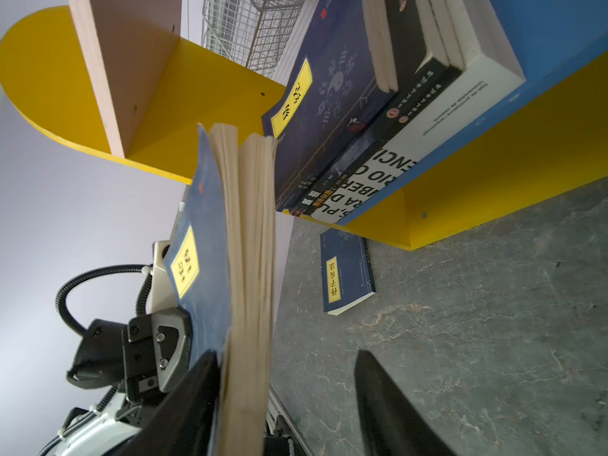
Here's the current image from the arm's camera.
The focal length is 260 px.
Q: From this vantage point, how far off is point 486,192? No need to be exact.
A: 0.31 m
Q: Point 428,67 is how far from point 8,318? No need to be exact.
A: 1.03 m
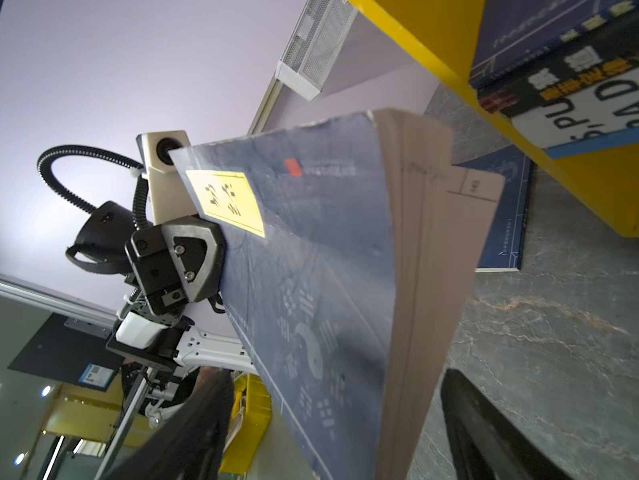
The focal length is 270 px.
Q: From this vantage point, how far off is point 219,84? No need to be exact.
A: 0.69 m
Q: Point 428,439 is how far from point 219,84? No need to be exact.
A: 0.80 m
